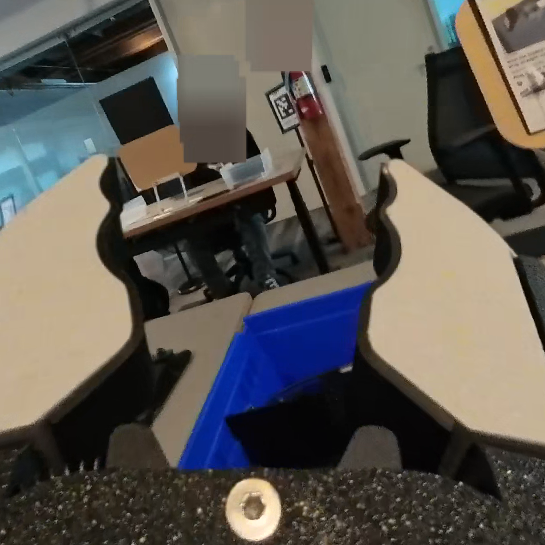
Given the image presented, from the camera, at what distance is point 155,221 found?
2.040 metres

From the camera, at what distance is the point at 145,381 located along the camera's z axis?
79 mm

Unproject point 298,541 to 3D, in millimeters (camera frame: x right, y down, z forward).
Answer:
(2, 26, 52)

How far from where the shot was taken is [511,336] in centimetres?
7.7

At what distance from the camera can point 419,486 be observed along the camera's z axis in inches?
2.20

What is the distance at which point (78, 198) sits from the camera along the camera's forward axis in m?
0.100

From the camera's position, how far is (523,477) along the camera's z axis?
0.202 ft

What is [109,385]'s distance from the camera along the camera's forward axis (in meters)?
0.069

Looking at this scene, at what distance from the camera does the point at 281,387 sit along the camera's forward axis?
60.0 centimetres

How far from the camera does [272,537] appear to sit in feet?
0.172
